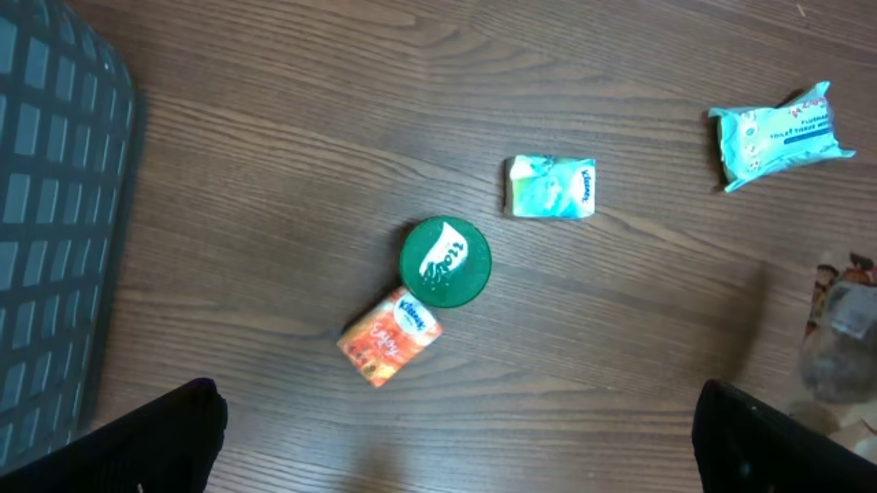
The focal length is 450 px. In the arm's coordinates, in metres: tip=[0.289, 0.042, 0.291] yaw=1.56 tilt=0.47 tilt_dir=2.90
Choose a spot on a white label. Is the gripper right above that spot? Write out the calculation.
White label: pixel (413, 315)
Spot straight below the gripper: (400, 286)
Error right in the picture: about 0.011 m
Error up in the picture: about -0.023 m
Picture right, in the arm's axes = (cos(yaw), sin(yaw)) = (cos(1.56), sin(1.56)) = (0.011, 1.000)
Picture up, in the arm's axes = (-sin(yaw), cos(yaw)) = (-1.000, 0.011)
Move = error right * picture right + error up * picture up = 0.011 * (0.011, 1.000) + (-0.023) * (-1.000, 0.011) = (0.023, 0.011) m
New position = tip + move = (0.289, 0.042) + (0.023, 0.011) = (0.312, 0.053) m
Distance to move = sqrt(0.023^2 + 0.011^2) = 0.025 m
Lined up (within 0.02 m)? 0.025 >= 0.02, so no
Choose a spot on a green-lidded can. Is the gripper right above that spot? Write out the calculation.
Green-lidded can: pixel (446, 262)
Spot straight below the gripper: (400, 286)
Error right in the picture: about 0.030 m
Error up in the picture: about 0.023 m
Picture right, in the arm's axes = (cos(yaw), sin(yaw)) = (cos(1.56), sin(1.56)) = (0.011, 1.000)
Picture up, in the arm's axes = (-sin(yaw), cos(yaw)) = (-1.000, 0.011)
Move = error right * picture right + error up * picture up = 0.030 * (0.011, 1.000) + 0.023 * (-1.000, 0.011) = (-0.023, 0.030) m
New position = tip + move = (0.289, 0.042) + (-0.023, 0.030) = (0.266, 0.072) m
Distance to move = sqrt((-0.023)^2 + 0.030^2) = 0.038 m
Lined up (within 0.02 m)? 0.038 >= 0.02, so no
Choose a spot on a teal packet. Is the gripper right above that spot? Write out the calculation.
Teal packet: pixel (774, 138)
Spot straight below the gripper: (400, 286)
Error right in the picture: about 0.329 m
Error up in the picture: about 0.133 m
Picture right, in the arm's axes = (cos(yaw), sin(yaw)) = (cos(1.56), sin(1.56)) = (0.011, 1.000)
Picture up, in the arm's axes = (-sin(yaw), cos(yaw)) = (-1.000, 0.011)
Move = error right * picture right + error up * picture up = 0.329 * (0.011, 1.000) + 0.133 * (-1.000, 0.011) = (-0.129, 0.330) m
New position = tip + move = (0.289, 0.042) + (-0.129, 0.330) = (0.160, 0.372) m
Distance to move = sqrt((-0.129)^2 + 0.330^2) = 0.354 m
Lined up (within 0.02 m)? 0.354 >= 0.02, so no
